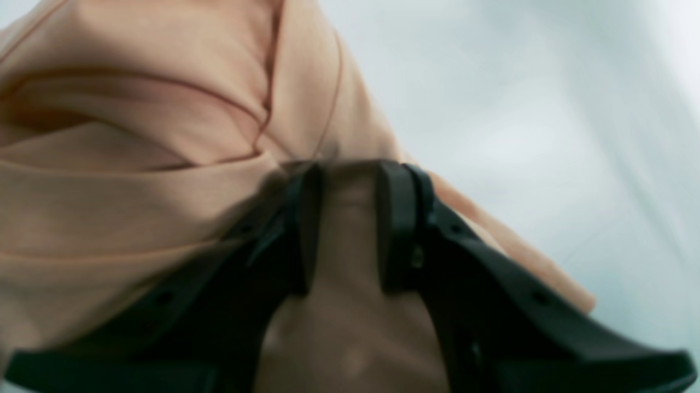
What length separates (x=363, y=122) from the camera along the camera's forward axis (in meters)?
0.114

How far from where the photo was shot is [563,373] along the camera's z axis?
4.1 cm

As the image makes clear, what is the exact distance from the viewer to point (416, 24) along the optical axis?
13.4 cm

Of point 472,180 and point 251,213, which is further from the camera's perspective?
point 472,180

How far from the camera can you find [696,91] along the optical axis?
156 mm

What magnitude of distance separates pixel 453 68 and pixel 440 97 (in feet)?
0.051

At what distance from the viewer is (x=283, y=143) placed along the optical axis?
11.0cm

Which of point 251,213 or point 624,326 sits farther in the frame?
point 624,326

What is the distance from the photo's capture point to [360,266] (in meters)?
0.110

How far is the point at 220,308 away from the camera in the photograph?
0.206ft

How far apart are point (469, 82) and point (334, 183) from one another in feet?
0.265

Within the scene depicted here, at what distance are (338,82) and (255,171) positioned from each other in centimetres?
4.5

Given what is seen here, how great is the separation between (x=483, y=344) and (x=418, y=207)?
38mm

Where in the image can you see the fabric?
(136, 207)

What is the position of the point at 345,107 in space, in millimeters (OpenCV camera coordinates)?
(-4, -35, 112)

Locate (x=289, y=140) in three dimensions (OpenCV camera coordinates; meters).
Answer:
(-0.025, -0.022, 0.110)

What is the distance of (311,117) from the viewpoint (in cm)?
11.1
